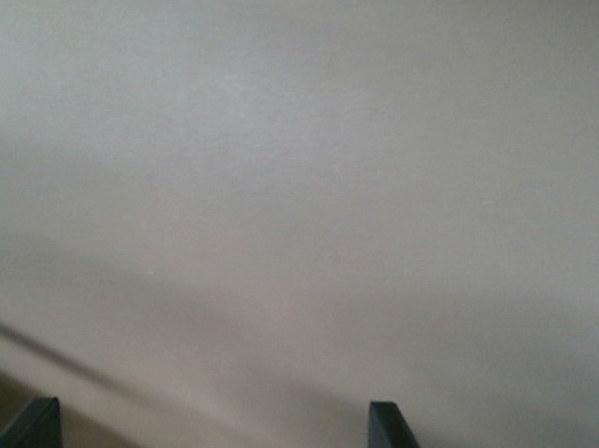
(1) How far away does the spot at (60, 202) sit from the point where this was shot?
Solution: Its depth is about 32.5 centimetres.
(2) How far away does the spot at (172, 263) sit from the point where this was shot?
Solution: Its depth is about 31.2 centimetres.
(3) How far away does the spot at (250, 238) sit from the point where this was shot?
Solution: Its depth is about 30.3 centimetres.
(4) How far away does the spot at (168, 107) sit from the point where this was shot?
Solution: Its depth is about 31.1 centimetres.
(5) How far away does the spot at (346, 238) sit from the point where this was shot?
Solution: Its depth is about 29.3 centimetres.
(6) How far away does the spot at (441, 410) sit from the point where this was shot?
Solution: Its depth is about 28.6 centimetres.
